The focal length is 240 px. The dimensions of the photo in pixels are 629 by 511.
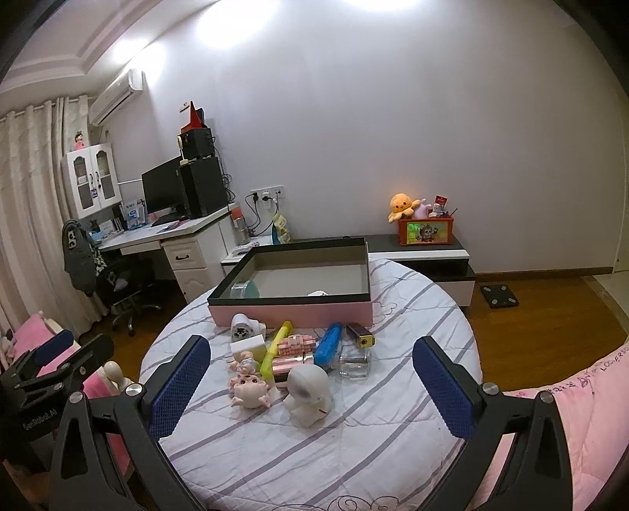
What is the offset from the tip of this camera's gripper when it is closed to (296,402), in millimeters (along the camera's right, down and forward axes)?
(-15, 104, 100)

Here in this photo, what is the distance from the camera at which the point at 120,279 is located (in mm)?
1496

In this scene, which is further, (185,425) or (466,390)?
(185,425)

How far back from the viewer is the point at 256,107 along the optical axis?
51.35 inches

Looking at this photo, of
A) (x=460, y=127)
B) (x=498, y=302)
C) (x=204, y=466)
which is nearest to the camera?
(x=204, y=466)

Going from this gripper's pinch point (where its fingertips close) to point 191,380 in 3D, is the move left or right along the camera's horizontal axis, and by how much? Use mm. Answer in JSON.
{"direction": "left", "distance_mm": 51}

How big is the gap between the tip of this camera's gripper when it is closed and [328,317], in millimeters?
235

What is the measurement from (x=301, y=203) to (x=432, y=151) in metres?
0.915

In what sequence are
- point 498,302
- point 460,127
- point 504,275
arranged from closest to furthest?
point 460,127 → point 498,302 → point 504,275

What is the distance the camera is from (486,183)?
3.888 feet

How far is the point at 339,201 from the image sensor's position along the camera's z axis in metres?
1.493

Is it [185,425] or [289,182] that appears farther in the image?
[289,182]

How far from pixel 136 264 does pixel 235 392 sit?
6.596 feet

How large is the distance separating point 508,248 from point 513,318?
1.808ft

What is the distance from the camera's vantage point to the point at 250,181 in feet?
5.122

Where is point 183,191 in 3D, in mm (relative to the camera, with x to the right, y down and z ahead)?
(-786, -487, 1317)

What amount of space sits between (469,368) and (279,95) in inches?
64.29

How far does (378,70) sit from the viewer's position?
1041 mm

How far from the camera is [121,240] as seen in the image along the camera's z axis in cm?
151.8

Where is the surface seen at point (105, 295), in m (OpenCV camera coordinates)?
(-1.643, 0.207, 1.433)

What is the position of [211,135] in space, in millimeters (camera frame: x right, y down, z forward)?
(-658, -895, 1351)

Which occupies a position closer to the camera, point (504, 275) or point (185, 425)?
point (185, 425)

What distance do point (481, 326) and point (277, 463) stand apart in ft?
4.528

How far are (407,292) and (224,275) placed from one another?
1291 mm

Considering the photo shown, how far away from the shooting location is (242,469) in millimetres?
177

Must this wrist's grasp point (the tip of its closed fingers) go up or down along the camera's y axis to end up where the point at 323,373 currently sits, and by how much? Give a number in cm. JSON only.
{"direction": "down", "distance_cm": 6.8}

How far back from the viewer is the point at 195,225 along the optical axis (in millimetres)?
1226
